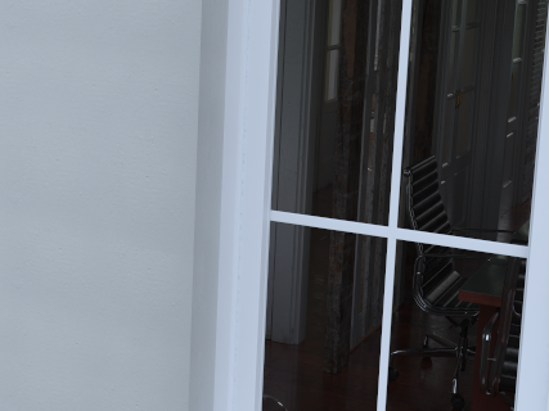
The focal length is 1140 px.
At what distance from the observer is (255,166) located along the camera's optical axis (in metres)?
2.43

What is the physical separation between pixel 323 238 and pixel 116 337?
17.3ft

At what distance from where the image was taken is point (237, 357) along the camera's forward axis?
2538 mm

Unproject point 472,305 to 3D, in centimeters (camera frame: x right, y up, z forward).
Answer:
(86, -43, 516)

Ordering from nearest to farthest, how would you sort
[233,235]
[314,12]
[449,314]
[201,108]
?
1. [201,108]
2. [233,235]
3. [449,314]
4. [314,12]

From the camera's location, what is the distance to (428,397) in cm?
528

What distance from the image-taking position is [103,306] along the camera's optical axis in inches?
110

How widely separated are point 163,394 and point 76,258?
395mm

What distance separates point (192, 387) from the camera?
2445mm

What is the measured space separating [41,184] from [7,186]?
4.3 inches

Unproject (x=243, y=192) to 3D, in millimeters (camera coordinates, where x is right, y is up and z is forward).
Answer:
(-67, 29, 2454)

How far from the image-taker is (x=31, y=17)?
2.72 meters

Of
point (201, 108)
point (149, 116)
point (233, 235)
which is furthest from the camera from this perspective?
point (149, 116)

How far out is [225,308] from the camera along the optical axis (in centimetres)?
251

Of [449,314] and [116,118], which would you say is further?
[449,314]

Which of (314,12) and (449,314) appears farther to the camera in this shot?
(314,12)

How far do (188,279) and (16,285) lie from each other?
50 centimetres

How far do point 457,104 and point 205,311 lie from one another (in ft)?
16.4

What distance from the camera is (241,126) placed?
7.93 feet

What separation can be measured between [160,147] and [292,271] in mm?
3174

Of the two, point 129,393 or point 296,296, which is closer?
point 129,393

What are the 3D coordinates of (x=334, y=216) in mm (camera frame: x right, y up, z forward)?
(275, -48, 5337)

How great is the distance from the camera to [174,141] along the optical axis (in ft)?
8.64
